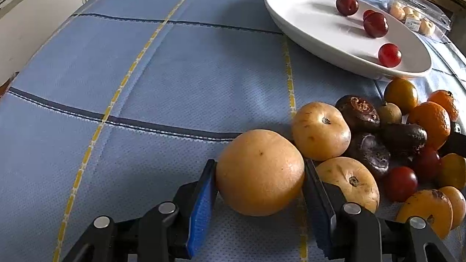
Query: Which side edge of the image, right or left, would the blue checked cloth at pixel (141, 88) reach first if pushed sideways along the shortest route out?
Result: Left
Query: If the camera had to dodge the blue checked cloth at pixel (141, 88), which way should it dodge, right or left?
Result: Right
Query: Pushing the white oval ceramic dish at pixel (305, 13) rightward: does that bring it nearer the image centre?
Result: No
